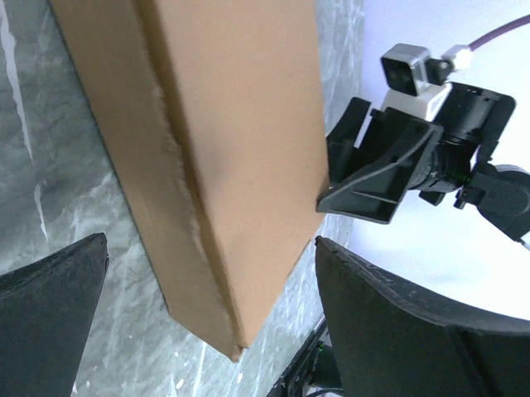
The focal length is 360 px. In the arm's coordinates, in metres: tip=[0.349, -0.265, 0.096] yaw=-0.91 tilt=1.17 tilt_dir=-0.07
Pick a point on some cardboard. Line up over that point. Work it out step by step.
Cardboard: pixel (199, 72)
Spot straight below the gripper: (81, 220)
Error right in the picture: about 0.014 m
Error up in the picture: about 0.072 m
Picture right, in the arm's axes = (cos(yaw), sin(yaw)) = (cos(-0.91), sin(-0.91)) = (0.614, -0.790)
Picture up, in the arm's axes = (-sin(yaw), cos(yaw)) = (0.790, 0.614)
Move = error right * picture right + error up * picture up = 0.014 * (0.614, -0.790) + 0.072 * (0.790, 0.614) = (0.065, 0.033) m
New position = tip + move = (0.349, -0.265) + (0.065, 0.033) = (0.414, -0.232) m
Length of the move = sqrt(0.065^2 + 0.033^2) = 0.073 m
Lined up before moving (within 0.02 m)? 0.073 >= 0.02, so no
